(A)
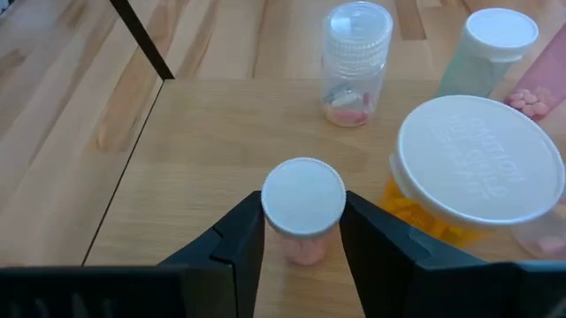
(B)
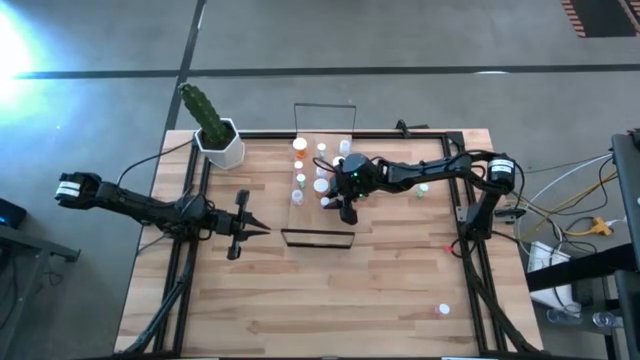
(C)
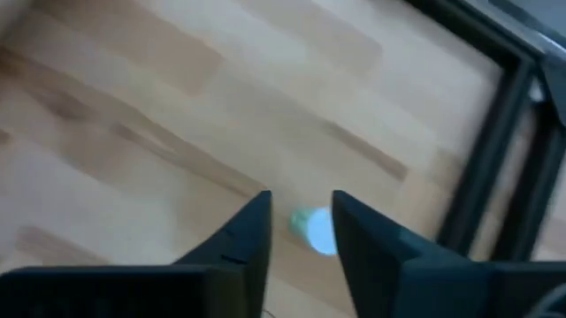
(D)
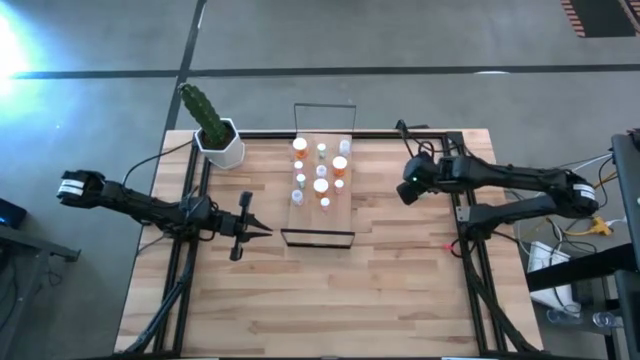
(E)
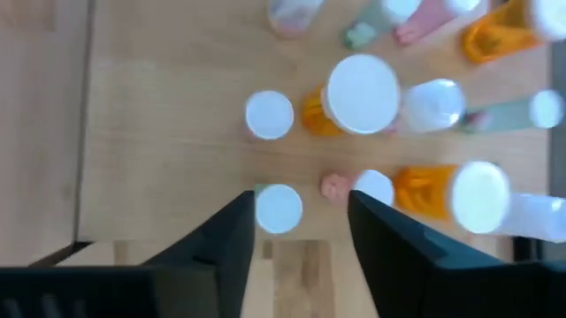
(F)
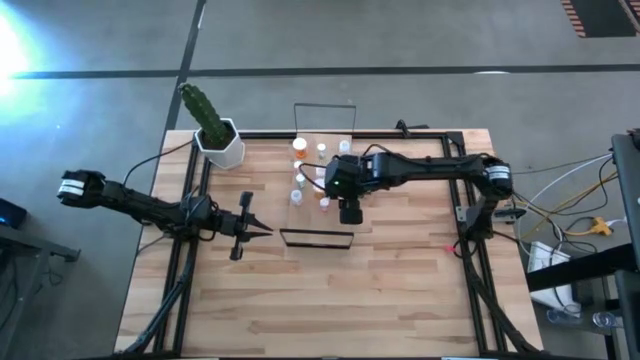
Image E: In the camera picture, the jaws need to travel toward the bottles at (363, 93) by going up.
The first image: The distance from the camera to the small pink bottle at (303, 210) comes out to 3.5 in.
